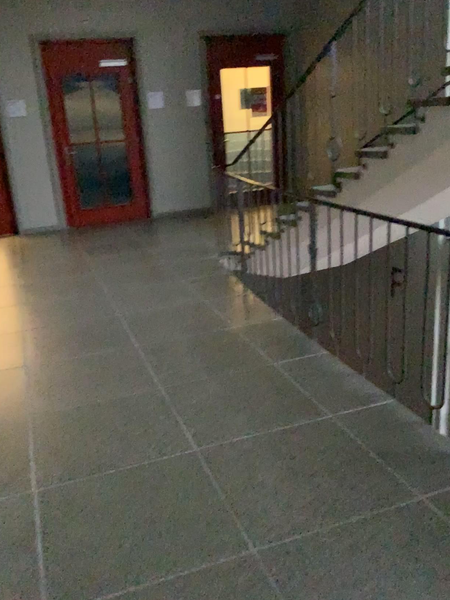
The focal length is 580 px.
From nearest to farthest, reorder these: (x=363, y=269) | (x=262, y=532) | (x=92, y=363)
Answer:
(x=262, y=532), (x=363, y=269), (x=92, y=363)

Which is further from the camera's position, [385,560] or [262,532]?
[262,532]

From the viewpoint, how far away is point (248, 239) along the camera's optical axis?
439 centimetres

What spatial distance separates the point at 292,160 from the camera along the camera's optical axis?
4796 mm

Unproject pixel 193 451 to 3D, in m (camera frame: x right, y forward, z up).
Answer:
(-0.14, 2.61, -0.67)

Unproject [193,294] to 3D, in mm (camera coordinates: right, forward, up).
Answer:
(-254, 4752, 44)

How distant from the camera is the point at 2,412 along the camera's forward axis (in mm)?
3058

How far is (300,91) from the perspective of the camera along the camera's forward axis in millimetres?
4582

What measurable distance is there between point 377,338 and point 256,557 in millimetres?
1400

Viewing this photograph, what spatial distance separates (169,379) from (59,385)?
24.4 inches

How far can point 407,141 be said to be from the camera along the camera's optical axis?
3.62 meters

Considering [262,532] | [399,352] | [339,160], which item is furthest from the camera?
[339,160]

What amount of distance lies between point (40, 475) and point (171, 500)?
0.61m

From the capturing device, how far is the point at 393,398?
289 centimetres

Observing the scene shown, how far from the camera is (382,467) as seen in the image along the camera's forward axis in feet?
7.92

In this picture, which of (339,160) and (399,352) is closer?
(399,352)

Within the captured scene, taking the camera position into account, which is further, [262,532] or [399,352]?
[399,352]

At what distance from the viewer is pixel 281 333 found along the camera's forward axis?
12.7 ft

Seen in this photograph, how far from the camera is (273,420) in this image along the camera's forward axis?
2.82 metres

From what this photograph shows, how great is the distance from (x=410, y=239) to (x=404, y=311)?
1.16 ft

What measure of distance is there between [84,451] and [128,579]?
2.74ft

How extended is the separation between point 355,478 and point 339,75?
293cm

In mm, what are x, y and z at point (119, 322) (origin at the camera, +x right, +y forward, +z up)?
(-765, 4239, -160)
